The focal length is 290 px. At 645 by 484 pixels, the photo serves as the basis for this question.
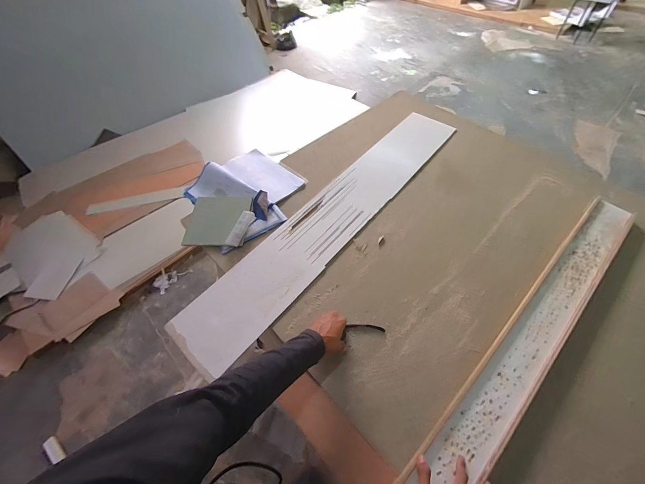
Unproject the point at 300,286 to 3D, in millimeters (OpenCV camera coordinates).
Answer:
(-62, 126, 813)

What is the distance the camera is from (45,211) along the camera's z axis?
6.245 ft

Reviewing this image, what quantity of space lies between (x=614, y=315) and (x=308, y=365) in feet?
2.645

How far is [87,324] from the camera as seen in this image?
151.6 centimetres

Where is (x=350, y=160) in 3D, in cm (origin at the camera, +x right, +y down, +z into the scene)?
(11.2, -32.4, 113.8)

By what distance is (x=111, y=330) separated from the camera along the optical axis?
1.508m

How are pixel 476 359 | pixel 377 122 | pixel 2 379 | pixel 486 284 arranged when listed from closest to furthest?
1. pixel 476 359
2. pixel 486 284
3. pixel 377 122
4. pixel 2 379

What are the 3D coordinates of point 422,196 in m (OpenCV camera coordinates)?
(0.347, -0.159, 0.994)

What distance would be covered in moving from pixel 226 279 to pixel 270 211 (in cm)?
27.5

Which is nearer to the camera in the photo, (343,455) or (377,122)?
(343,455)

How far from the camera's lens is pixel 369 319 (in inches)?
29.74

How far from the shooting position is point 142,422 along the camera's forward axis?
1.036ft

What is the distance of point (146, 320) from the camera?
156.2cm

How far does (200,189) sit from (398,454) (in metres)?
0.994

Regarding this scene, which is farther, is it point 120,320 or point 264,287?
point 120,320

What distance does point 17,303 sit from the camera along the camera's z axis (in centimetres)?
158.1

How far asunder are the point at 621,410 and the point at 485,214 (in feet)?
1.873

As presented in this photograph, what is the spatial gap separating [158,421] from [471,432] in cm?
59.4

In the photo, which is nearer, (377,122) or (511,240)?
(511,240)

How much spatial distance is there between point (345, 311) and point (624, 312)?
726 millimetres

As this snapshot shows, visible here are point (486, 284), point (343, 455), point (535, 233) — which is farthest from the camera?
point (535, 233)

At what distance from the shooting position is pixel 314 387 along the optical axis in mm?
656

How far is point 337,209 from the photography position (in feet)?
3.192
